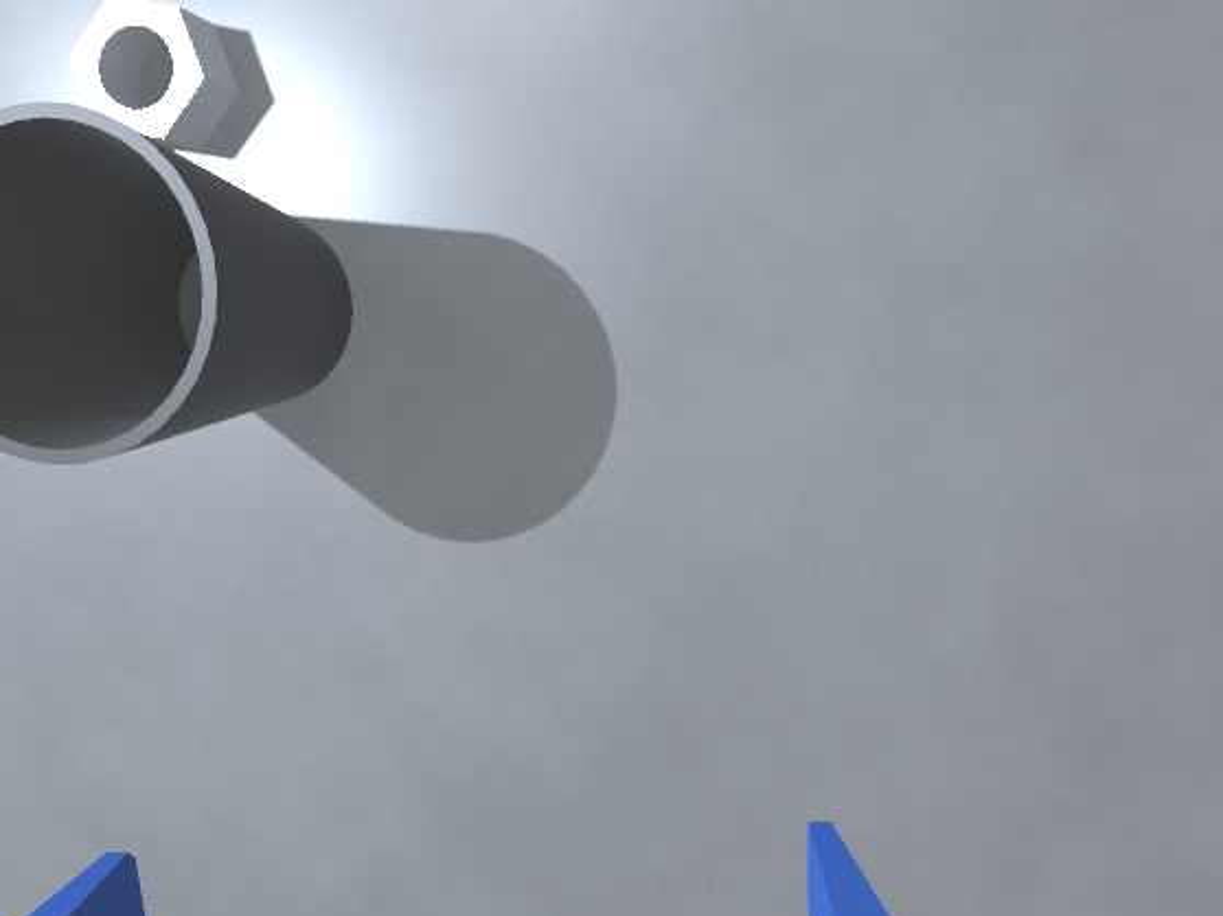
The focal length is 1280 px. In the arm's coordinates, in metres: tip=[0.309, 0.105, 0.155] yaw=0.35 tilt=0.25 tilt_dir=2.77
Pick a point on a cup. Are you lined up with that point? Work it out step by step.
Cup: at (139, 292)
Spot straight below the gripper: (726, 592)
Error right in the picture ≈ -0.144 m
Error up in the picture ≈ 0.080 m
Picture right, in the arm's axes = (cos(yaw), sin(yaw)) = (cos(0.35), sin(0.35)) = (0.939, 0.343)
Picture up, in the arm's axes = (-sin(yaw), cos(yaw)) = (-0.343, 0.939)
Move = error right × picture right + error up × picture up = -0.144 × (0.939, 0.343) + 0.080 × (-0.343, 0.939) = (-0.163, 0.026) m
Target = tip + move = (0.309, 0.105) + (-0.163, 0.026) = (0.146, 0.131) m
Distance to move = √((-0.163)² + 0.026²) = 0.165 m
Lined up (within 0.02 m)? 0.165 ≥ 0.02, so no
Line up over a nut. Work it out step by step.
Nut: at (126, 53)
Spot straight below the gripper: (726, 592)
Error right in the picture ≈ -0.150 m
Error up in the picture ≈ 0.141 m
Picture right, in the arm's axes = (cos(yaw), sin(yaw)) = (cos(0.35), sin(0.35)) = (0.939, 0.343)
Picture up, in the arm's axes = (-sin(yaw), cos(yaw)) = (-0.343, 0.939)
Move = error right × picture right + error up × picture up = -0.150 × (0.939, 0.343) + 0.141 × (-0.343, 0.939) = (-0.189, 0.081) m
Target = tip + move = (0.309, 0.105) + (-0.189, 0.081) = (0.120, 0.186) m
Distance to move = √((-0.189)² + 0.081²) = 0.206 m
Lined up before the move (within 0.02 m)? 0.206 ≥ 0.02, so no
